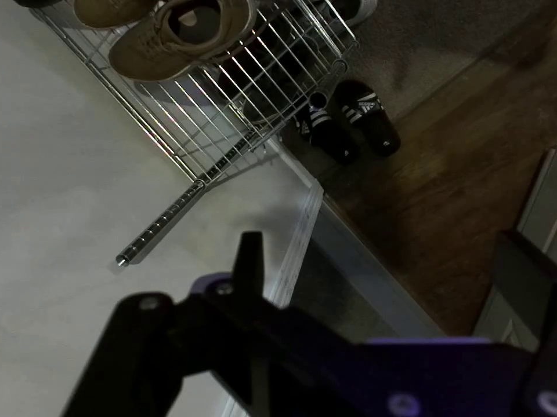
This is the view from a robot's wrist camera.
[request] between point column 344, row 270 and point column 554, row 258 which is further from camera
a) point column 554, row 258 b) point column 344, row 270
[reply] b) point column 344, row 270
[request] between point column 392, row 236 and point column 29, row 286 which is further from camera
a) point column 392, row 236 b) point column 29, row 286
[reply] a) point column 392, row 236
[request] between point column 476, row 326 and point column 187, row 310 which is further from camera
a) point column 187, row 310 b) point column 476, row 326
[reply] b) point column 476, row 326
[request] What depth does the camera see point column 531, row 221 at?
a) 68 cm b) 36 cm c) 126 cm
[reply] c) 126 cm
